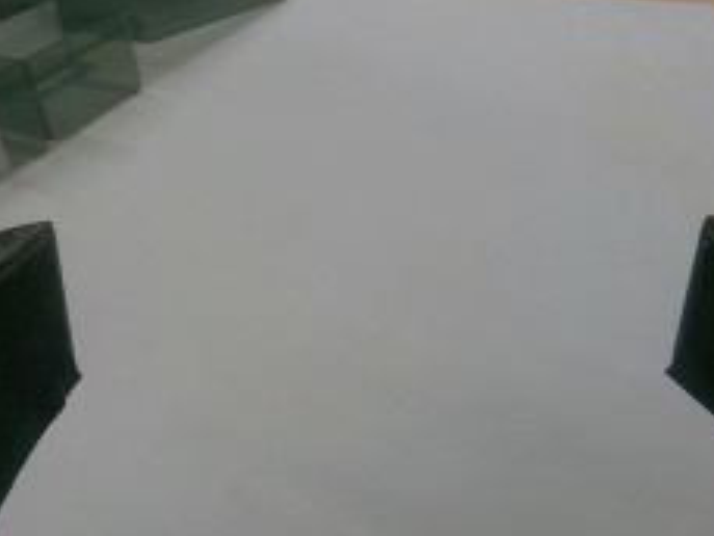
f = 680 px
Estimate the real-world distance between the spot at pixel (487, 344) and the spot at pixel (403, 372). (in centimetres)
About 2.6 centimetres.
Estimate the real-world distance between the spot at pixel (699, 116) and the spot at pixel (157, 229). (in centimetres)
About 22.3 centimetres.
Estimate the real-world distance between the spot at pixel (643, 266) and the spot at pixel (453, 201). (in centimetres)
About 6.9 centimetres.
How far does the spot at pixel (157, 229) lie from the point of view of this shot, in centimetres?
About 24.8 centimetres.
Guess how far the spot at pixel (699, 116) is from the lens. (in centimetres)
About 28.5 centimetres.
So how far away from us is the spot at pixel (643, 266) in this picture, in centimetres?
About 21.6 centimetres.
